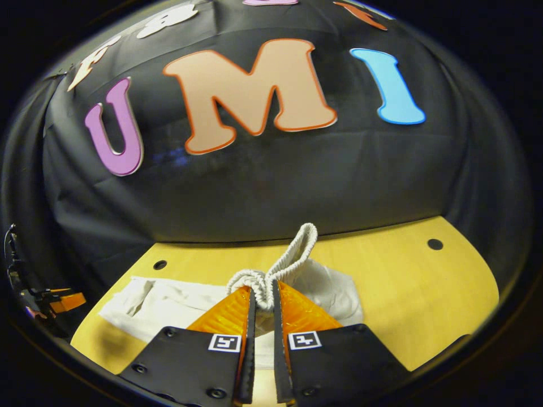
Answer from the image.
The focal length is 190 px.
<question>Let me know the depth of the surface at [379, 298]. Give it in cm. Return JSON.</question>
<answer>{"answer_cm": 27.2}</answer>
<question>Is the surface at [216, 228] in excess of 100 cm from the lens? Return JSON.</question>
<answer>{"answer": false}</answer>
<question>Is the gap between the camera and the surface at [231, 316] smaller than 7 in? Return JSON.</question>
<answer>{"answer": true}</answer>
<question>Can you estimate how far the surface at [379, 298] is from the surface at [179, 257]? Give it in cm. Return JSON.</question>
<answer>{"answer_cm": 57.7}</answer>
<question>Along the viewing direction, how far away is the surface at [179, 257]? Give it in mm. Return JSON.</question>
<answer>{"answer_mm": 514}</answer>
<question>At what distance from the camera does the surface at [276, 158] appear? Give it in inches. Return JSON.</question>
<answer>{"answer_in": 15.6}</answer>
